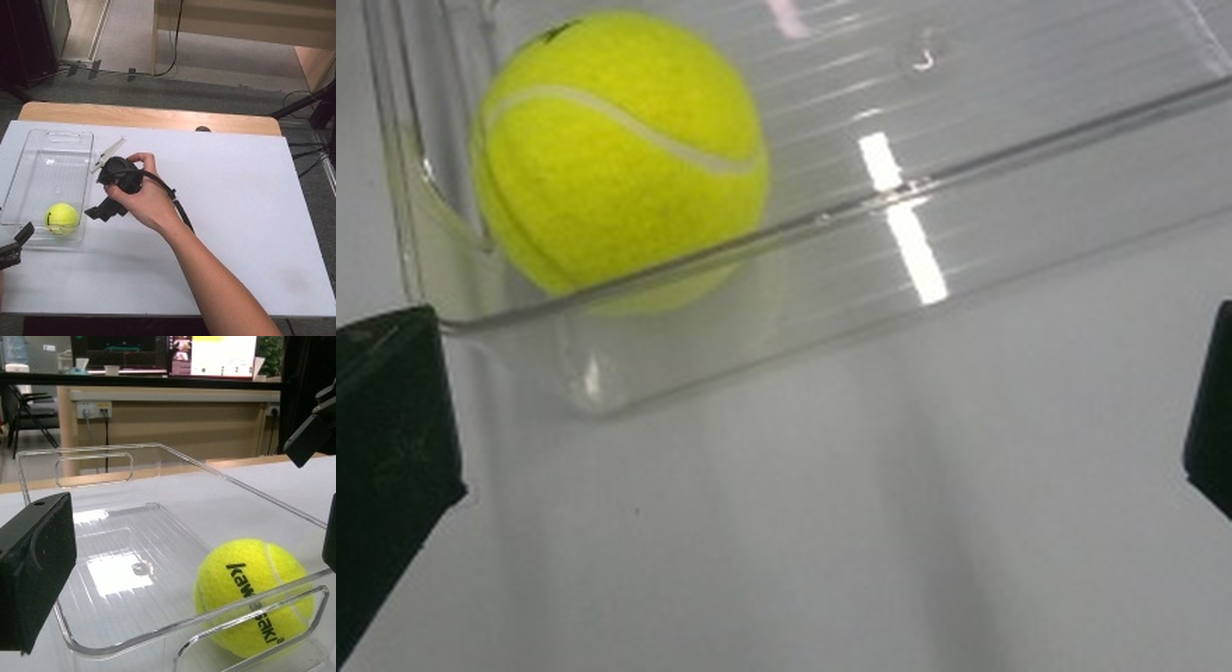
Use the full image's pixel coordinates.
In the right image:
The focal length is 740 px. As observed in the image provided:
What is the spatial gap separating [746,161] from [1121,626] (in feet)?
0.44

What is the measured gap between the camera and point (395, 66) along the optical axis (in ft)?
0.49

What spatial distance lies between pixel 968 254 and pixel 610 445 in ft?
0.36

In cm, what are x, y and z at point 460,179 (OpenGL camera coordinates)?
(-9.8, 4.7, -22.1)

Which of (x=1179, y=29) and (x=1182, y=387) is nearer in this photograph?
(x=1182, y=387)

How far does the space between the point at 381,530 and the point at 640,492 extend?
0.12 metres

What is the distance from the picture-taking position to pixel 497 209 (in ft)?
0.49

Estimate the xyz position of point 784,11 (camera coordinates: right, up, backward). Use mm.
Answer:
(0, 102, -234)

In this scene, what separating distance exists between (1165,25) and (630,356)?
0.606ft

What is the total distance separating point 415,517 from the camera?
0.07 meters

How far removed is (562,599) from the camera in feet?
0.59

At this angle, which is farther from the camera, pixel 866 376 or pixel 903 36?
pixel 903 36

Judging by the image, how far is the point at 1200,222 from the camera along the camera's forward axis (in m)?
0.20

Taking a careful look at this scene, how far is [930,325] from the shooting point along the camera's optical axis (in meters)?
0.20

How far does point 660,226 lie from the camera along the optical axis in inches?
5.87

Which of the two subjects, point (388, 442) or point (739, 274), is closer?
point (388, 442)

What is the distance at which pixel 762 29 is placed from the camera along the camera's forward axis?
0.761ft
